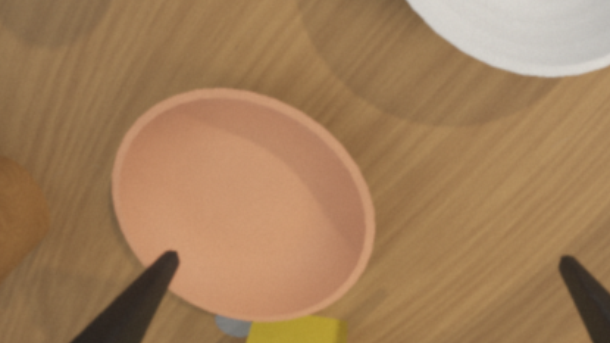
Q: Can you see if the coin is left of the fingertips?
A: yes
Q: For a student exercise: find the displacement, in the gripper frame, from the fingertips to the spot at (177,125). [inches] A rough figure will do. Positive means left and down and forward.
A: 3, -1, 2
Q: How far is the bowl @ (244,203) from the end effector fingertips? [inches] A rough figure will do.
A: 3
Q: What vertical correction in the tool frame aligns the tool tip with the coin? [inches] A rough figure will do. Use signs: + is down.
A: 3
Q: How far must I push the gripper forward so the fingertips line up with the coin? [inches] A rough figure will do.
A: 2
